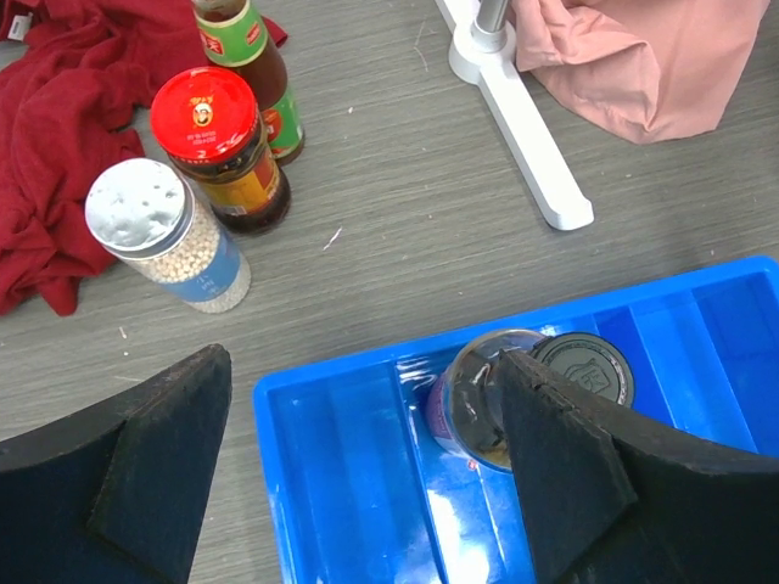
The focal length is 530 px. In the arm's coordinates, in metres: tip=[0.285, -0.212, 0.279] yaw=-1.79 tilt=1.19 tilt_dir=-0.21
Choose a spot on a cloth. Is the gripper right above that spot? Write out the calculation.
Cloth: pixel (21, 157)
Going straight down, the gripper lands at: (370, 424)
Offset right in the image ~ -0.267 m
Offset up in the image ~ 0.192 m
Image right, in the arm's axes = (cos(yaw), sin(yaw)) = (cos(-1.79), sin(-1.79)) = (-0.217, -0.976)
Image up, in the arm's axes = (-sin(yaw), cos(yaw)) = (0.976, -0.217)
Move = offset right * image right + offset up * image up = -0.267 * (-0.217, -0.976) + 0.192 * (0.976, -0.217) = (0.245, 0.219) m
Target = tip + move = (0.285, -0.212) + (0.245, 0.219) = (0.530, 0.007) m
Distance to move = sqrt(0.245**2 + 0.219**2) = 0.329 m
Lined up (within 0.02 m)? 0.329 >= 0.02, so no
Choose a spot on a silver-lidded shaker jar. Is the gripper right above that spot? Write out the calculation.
Silver-lidded shaker jar: pixel (153, 225)
Going straight down, the gripper lands at: (370, 424)
Offset right in the image ~ -0.117 m
Offset up in the image ~ 0.095 m
Image right, in the arm's axes = (cos(yaw), sin(yaw)) = (cos(-1.79), sin(-1.79)) = (-0.217, -0.976)
Image up, in the arm's axes = (-sin(yaw), cos(yaw)) = (0.976, -0.217)
Move = offset right * image right + offset up * image up = -0.117 * (-0.217, -0.976) + 0.095 * (0.976, -0.217) = (0.118, 0.094) m
Target = tip + move = (0.285, -0.212) + (0.118, 0.094) = (0.403, -0.118) m
Distance to move = sqrt(0.118**2 + 0.094**2) = 0.151 m
Lined up (within 0.02 m)? 0.151 >= 0.02, so no
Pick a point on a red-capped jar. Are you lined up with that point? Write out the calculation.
Red-capped jar: pixel (208, 128)
Going straight down, the gripper lands at: (370, 424)
Offset right in the image ~ -0.097 m
Offset up in the image ~ 0.163 m
Image right, in the arm's axes = (cos(yaw), sin(yaw)) = (cos(-1.79), sin(-1.79)) = (-0.217, -0.976)
Image up, in the arm's axes = (-sin(yaw), cos(yaw)) = (0.976, -0.217)
Move = offset right * image right + offset up * image up = -0.097 * (-0.217, -0.976) + 0.163 * (0.976, -0.217) = (0.180, 0.059) m
Target = tip + move = (0.285, -0.212) + (0.180, 0.059) = (0.465, -0.153) m
Distance to move = sqrt(0.180**2 + 0.059**2) = 0.189 m
Lined up (within 0.02 m)? 0.189 >= 0.02, so no
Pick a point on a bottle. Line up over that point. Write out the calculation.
Bottle: pixel (240, 48)
Going straight down, the gripper lands at: (370, 424)
Offset right in the image ~ -0.081 m
Offset up in the image ~ 0.219 m
Image right, in the arm's axes = (cos(yaw), sin(yaw)) = (cos(-1.79), sin(-1.79)) = (-0.217, -0.976)
Image up, in the arm's axes = (-sin(yaw), cos(yaw)) = (0.976, -0.217)
Move = offset right * image right + offset up * image up = -0.081 * (-0.217, -0.976) + 0.219 * (0.976, -0.217) = (0.231, 0.032) m
Target = tip + move = (0.285, -0.212) + (0.231, 0.032) = (0.516, -0.180) m
Distance to move = sqrt(0.231**2 + 0.032**2) = 0.233 m
Lined up already (within 0.02 m)? 0.233 >= 0.02, so no
